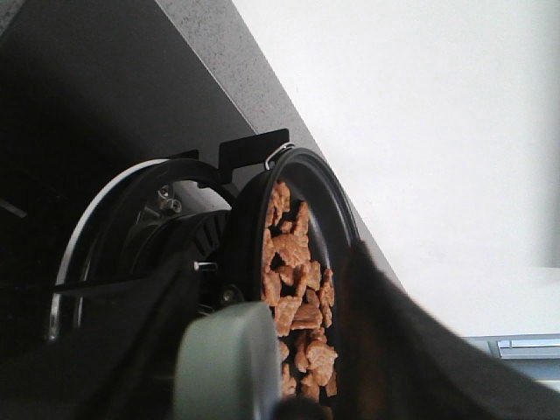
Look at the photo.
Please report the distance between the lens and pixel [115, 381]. Roughly 69 millimetres
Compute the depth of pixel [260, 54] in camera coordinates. Roughly 413 millimetres
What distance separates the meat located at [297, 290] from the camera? Roughly 227 millimetres
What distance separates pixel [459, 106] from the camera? Roughly 448 millimetres
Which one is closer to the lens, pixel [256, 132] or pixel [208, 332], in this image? Pixel [208, 332]
